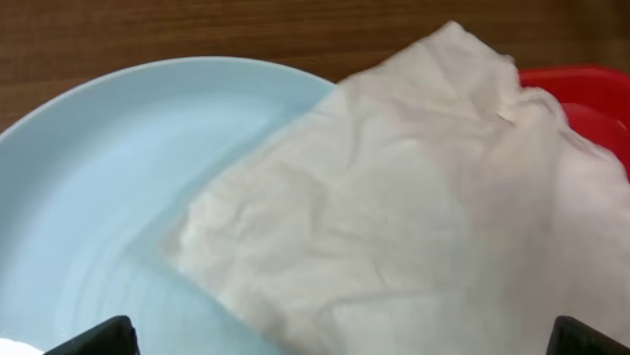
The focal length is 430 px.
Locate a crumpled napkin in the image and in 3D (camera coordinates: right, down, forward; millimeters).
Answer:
(451,240), at (51, 23, 153)

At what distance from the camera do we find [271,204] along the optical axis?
15.6 centimetres

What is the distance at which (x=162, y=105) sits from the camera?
171mm

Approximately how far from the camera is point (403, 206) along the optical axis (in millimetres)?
158

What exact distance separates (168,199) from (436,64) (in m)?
0.122

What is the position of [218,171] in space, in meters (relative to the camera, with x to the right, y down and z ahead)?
(-0.038, -0.002, 0.172)

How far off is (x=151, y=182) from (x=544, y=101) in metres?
0.164

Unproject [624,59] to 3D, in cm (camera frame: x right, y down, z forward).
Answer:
(16.9, -6.5, 22.0)

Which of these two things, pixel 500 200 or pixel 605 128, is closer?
pixel 500 200

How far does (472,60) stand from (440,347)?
11.8 cm

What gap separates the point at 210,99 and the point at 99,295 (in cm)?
8.3

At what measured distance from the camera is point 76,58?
197 millimetres

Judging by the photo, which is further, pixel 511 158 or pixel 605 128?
pixel 605 128

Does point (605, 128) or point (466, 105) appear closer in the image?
point (466, 105)

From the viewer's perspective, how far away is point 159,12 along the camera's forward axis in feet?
0.683

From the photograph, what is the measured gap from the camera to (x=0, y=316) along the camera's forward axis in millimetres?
145

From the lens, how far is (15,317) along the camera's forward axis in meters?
0.146

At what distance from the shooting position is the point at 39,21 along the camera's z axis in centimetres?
20.2

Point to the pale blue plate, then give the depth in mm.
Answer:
(72, 240), 156 mm
